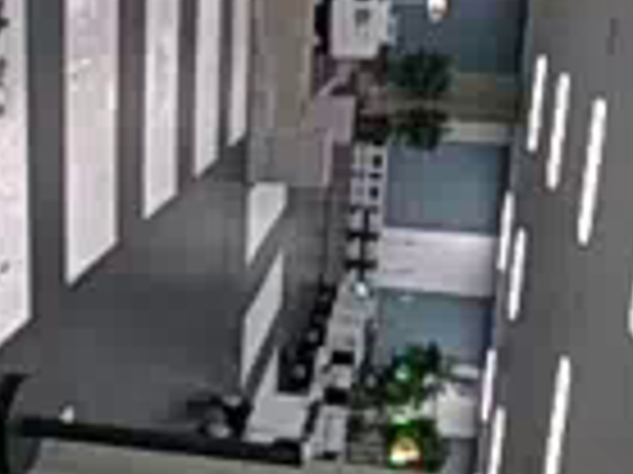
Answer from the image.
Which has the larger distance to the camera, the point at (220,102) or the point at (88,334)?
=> point at (220,102)
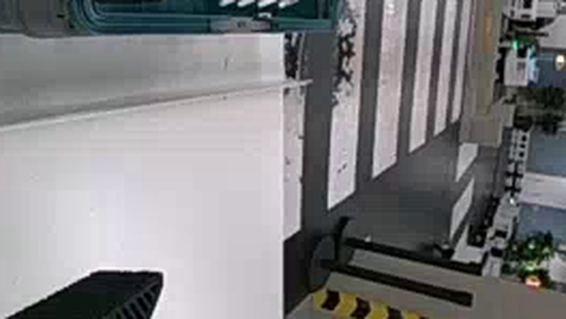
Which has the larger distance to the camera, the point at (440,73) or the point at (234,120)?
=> point at (440,73)
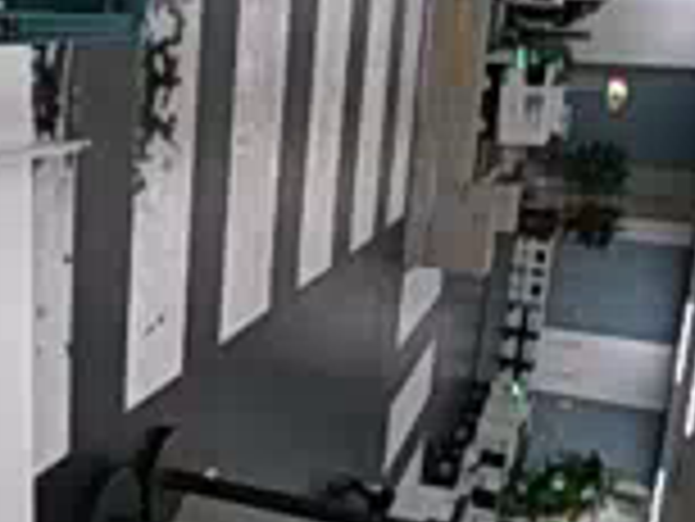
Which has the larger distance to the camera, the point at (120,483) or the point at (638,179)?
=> point at (638,179)
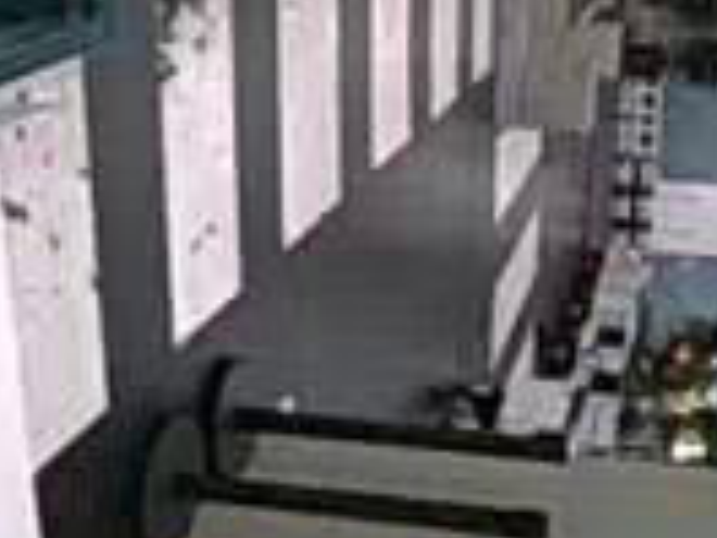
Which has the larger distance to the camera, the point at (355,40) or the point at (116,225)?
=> point at (355,40)
